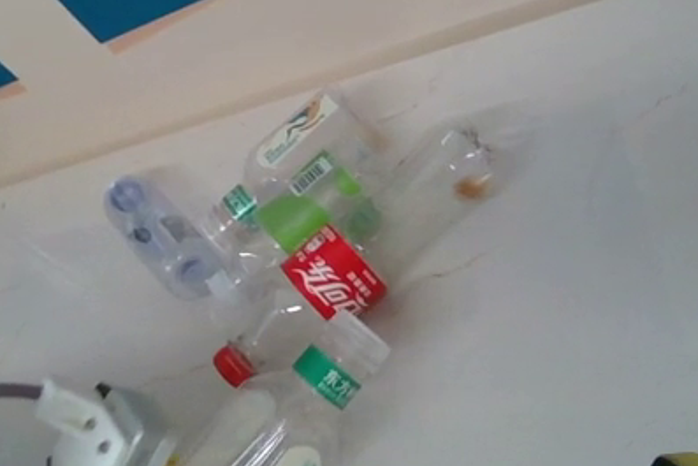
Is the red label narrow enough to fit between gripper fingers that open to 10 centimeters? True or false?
true
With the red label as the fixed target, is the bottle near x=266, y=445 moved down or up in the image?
up
